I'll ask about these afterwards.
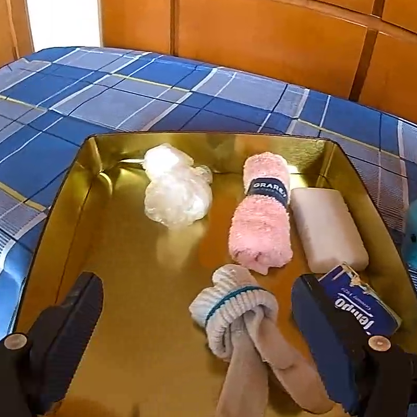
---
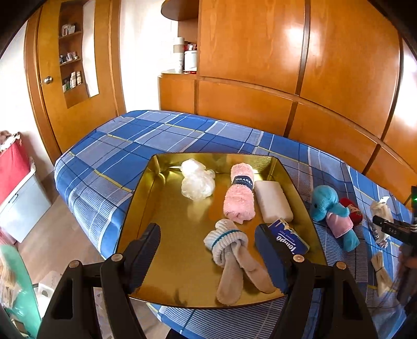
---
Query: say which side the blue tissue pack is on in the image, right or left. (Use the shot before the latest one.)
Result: Right
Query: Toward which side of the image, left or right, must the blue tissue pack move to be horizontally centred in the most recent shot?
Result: Left
